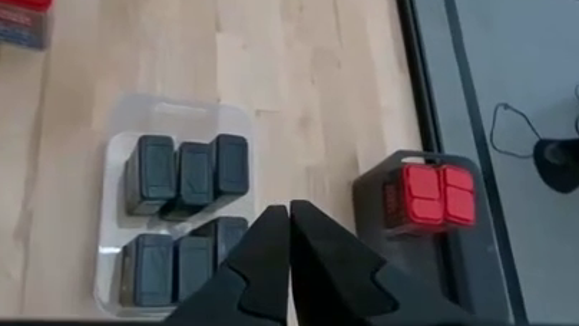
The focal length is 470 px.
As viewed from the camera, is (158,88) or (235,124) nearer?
(158,88)

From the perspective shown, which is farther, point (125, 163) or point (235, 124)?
point (235, 124)

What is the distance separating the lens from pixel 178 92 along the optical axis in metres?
0.52

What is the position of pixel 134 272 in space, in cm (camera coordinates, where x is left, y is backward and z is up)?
(12.6, -36.7, -8.7)

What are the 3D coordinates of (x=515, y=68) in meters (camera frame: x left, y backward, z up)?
(-1.062, -2.280, 0.453)

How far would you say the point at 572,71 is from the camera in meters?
2.50

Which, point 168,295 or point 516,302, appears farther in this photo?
point 516,302

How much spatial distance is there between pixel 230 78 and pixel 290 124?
9.3cm

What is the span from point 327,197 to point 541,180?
1.86 meters

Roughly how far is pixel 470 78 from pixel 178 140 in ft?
6.17

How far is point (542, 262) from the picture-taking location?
196.6 centimetres

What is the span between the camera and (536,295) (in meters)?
1.90

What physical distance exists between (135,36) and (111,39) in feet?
0.09

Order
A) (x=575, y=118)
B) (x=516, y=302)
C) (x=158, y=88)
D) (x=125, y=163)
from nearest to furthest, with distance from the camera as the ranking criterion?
(x=125, y=163) → (x=158, y=88) → (x=516, y=302) → (x=575, y=118)

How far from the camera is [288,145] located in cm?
56.7

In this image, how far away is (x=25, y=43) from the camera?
0.44 m

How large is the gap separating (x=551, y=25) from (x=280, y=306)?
293.2 cm

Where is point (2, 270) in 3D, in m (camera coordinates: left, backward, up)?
(0.254, -0.391, -0.095)

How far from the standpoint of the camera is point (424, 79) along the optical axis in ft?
2.25

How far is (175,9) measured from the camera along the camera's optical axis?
1.788ft

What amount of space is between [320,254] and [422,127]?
24.52 inches

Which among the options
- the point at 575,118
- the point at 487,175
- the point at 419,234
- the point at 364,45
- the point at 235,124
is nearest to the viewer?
the point at 235,124

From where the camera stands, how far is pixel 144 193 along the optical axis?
38.6cm
